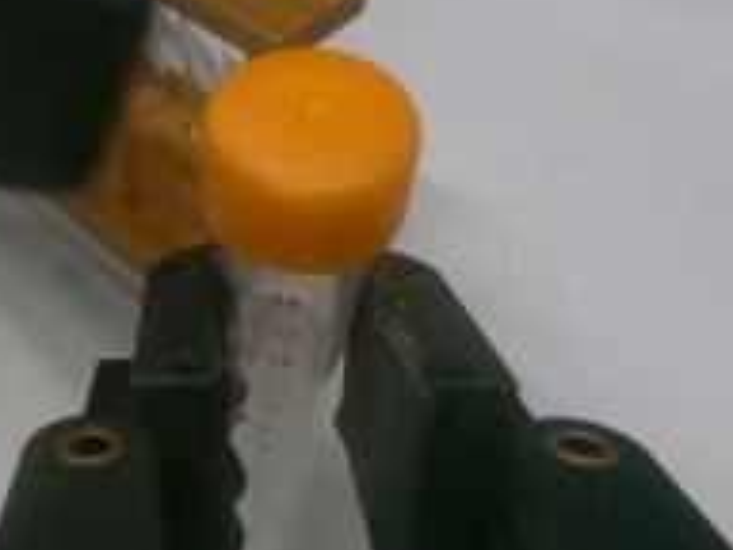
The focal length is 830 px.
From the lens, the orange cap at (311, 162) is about 6.1 cm away.
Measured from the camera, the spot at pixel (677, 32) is 36.9 cm away.
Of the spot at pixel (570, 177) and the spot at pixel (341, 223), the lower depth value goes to the spot at pixel (341, 223).
